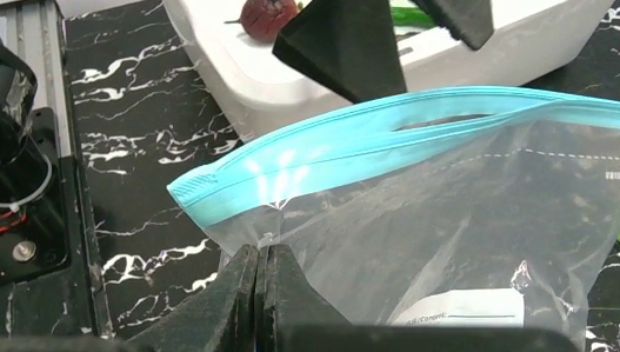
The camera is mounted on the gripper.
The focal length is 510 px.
How far off is the surface at (599, 86) from whoever took this picture? In centimetres, please. Tell me briefly.
Close to 54.7 cm.

How far off is the surface at (417, 72) from whoever took this picture? In centimetres, please. Tell me briefly.
Close to 39.1 cm.

How far off is the surface at (30, 150) from whoever took this picture? In centimetres, please. Tell me briefly.
Close to 40.3 cm.

How far off is the surface at (612, 298) from whoever took this picture? In centimetres, please. Tell me briefly.
Close to 40.2 cm.

How far off is the surface at (167, 206) from whoever took this picture? In centimetres, please. Tell me briefly.
Close to 45.4 cm.

How far off is the surface at (71, 79) from whoever took this picture? In centimetres, please. Tell me briefly.
Close to 56.0 cm.

What's the distance from my viewpoint to the surface at (78, 163)? In centimetres, please. Answer in a sentence.
The camera is 48.7 cm from the surface at (78, 163).

How far off is the surface at (71, 79) from the surface at (599, 86)? In centimetres, please. Tell me briefly.
~56.9 cm

